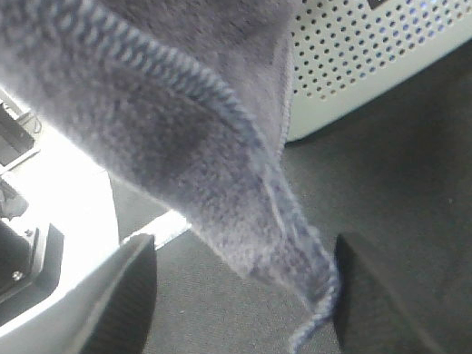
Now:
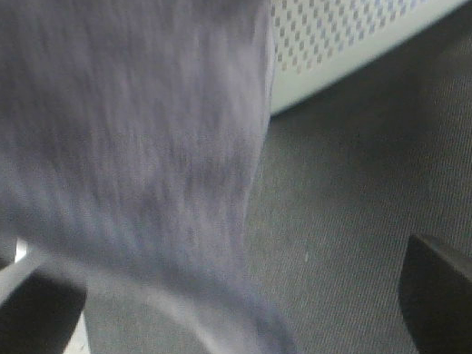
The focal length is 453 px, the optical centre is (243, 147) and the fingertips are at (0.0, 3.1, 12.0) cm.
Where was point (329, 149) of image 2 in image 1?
[353, 169]
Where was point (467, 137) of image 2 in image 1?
out of view
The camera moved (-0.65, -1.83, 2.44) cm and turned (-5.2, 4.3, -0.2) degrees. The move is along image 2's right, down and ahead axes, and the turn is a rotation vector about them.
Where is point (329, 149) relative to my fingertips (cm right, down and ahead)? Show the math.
Match in image 1: (353, 169)
Lens distortion: small
Corrected for the turn = (353, 169) rotated by (5.2, -4.3, 0.2) degrees = (318, 128)
Parallax in y = 128 - 149 = -21 px
Pixels from centre = 128 - 147 = -19 px
Depth = (focal length · move down - pixels from centre · move ahead) / parallax = (453 · (-1.83) - (-19) · 2.44) / (-21) = (-828.99 - (-46.36)) / (-21) = -782.63 / (-21) = 37.3 cm
Right of the camera = (x - centre x) · depth / focal length = (329 - 243) · 37.3 / 453 = 7.1 cm
Down from the camera = (y - centre y) · depth / focal length = (149 - 147) · 37.3 / 453 = 0.2 cm
Offset = (right, down, depth) - fingertips = (7.1, 0.2, 37.3) - (0.0, 3.1, 12.0) = (7.1, -2.9, 25.3) cm
Is that point where the fingertips would close? no
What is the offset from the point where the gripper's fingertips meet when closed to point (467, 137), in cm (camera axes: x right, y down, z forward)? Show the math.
Match in image 1: out of view, so can't triangulate
Depth ≈ 32.0 cm
Right of the camera = (x - centre x) · depth / focal length = (467 - 243) · 32.0 / 453 = 15.8 cm
Down from the camera = (y - centre y) · depth / focal length = (137 - 147) · 32.0 / 453 = -0.7 cm
Offset = (right, down, depth) - fingertips = (15.8, -0.7, 32.0) - (0.0, 3.1, 12.0) = (15.8, -3.8, 20.0) cm
Is that point where the fingertips would close? no
